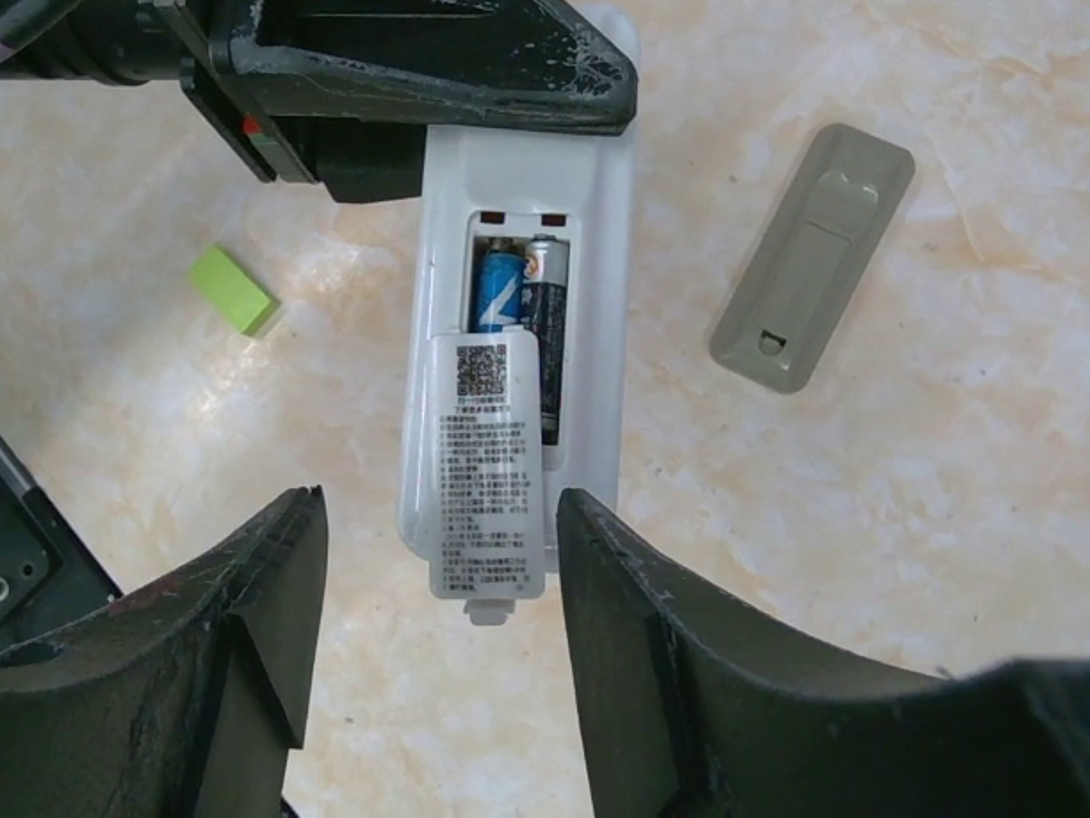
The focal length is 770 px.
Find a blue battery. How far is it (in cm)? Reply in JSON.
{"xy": [501, 282], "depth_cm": 17.1}
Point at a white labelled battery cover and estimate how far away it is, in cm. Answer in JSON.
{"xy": [485, 514], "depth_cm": 16.2}
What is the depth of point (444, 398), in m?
0.16
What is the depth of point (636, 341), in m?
0.40
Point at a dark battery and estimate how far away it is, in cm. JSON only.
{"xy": [547, 255], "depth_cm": 16.9}
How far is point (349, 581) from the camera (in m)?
0.41
